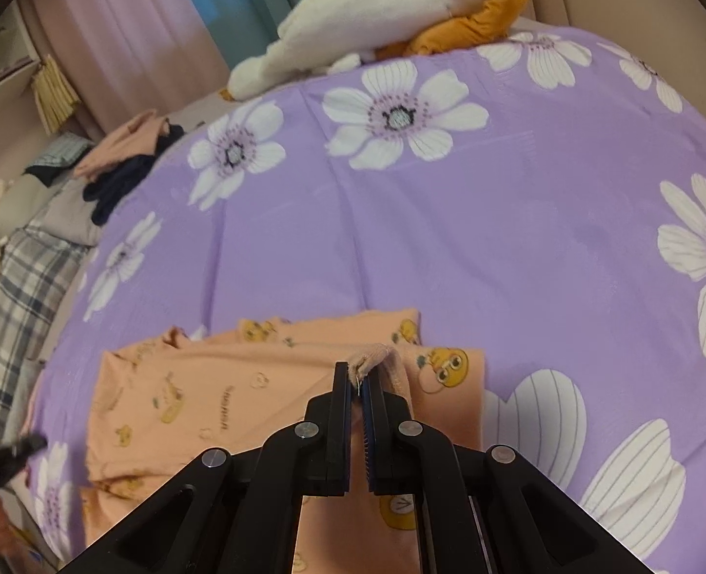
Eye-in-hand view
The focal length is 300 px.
> How big is the depth gap between pixel (x=387, y=162) and the bed at (x=502, y=232)?
4.3 inches farther.
> How big is the depth gap between pixel (x=320, y=263) and pixel (x=611, y=253)?
3.8 inches farther.
> How big is the depth gap between pixel (x=266, y=115) and pixel (x=605, y=307)?
12.0 inches farther.
